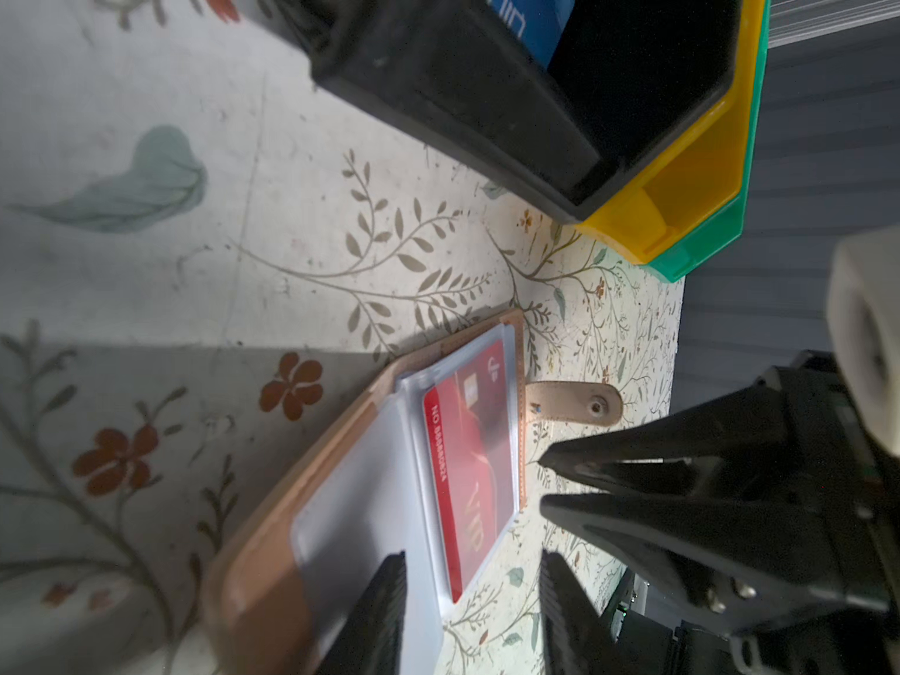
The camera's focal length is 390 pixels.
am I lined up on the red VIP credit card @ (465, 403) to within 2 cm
yes
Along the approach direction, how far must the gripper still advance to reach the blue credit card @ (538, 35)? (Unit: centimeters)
about 10.8 cm
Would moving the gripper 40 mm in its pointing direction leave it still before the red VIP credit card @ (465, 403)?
yes
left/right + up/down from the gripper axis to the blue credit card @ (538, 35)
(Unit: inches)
right 1.0 in, up 4.7 in
